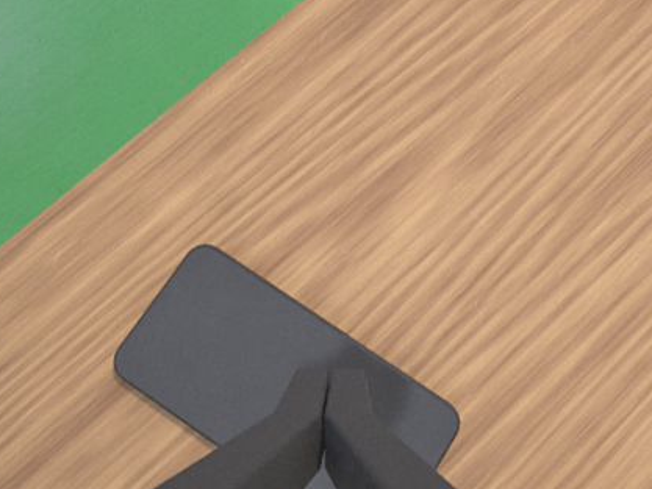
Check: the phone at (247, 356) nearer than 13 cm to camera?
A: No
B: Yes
A
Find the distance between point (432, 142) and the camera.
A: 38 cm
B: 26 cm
B
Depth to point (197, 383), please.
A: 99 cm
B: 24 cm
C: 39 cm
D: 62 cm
B
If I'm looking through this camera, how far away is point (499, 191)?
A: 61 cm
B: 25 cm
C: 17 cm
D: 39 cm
B
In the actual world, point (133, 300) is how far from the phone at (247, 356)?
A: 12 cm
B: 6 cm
B
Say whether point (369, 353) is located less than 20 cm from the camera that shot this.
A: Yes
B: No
B
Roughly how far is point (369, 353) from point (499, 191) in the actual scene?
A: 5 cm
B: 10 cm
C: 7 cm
B
